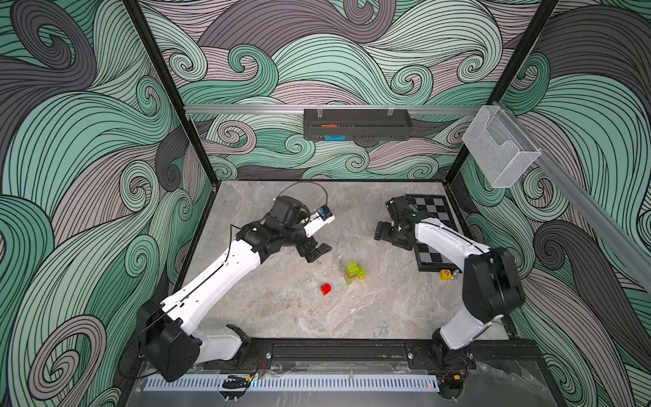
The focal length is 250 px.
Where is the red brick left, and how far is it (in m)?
(326, 289), 0.865 m
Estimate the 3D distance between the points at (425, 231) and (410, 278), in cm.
36.1
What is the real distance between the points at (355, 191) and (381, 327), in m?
0.607
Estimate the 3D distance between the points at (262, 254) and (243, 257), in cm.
4.4
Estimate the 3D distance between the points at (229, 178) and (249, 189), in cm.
14.6
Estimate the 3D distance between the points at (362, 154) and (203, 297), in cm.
93.4
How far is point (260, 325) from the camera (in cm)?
80.9
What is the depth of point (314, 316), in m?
0.826
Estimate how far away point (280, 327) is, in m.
0.805
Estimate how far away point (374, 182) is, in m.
1.238
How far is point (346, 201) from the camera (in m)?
1.156
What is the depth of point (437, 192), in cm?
119.3
